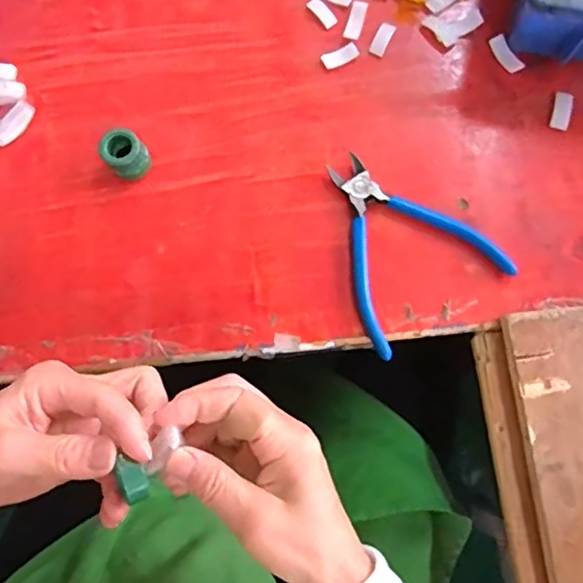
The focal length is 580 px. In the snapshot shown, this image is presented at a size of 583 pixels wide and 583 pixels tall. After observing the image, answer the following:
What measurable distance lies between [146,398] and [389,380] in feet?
0.95

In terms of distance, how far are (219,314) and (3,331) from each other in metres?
0.16

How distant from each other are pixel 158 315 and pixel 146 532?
16.2cm

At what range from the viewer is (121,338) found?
0.43 metres

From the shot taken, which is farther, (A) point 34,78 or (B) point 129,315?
(A) point 34,78

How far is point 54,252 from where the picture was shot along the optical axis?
0.44m

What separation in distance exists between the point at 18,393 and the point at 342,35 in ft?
1.21

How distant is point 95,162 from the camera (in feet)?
1.48

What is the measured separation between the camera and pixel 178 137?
0.46 metres

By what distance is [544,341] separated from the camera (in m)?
0.41

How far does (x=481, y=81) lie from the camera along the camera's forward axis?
1.526 feet

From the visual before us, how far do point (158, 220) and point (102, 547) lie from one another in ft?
0.82

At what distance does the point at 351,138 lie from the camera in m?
0.46

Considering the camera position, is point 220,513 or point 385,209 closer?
point 220,513

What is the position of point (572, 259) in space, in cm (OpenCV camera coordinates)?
(20.9, -2.4, 43.7)

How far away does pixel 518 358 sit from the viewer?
40.8 centimetres

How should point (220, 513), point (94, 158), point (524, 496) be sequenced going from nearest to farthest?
point (220, 513)
point (524, 496)
point (94, 158)

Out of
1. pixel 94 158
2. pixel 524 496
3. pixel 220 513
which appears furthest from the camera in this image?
pixel 94 158

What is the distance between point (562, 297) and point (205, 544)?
1.030ft

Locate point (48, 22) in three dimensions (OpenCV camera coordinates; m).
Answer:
(-0.208, -0.229, 0.485)

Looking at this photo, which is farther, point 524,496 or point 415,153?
point 415,153

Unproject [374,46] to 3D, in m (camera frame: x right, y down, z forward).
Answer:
(0.068, -0.201, 0.475)

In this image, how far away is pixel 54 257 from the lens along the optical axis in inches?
17.22
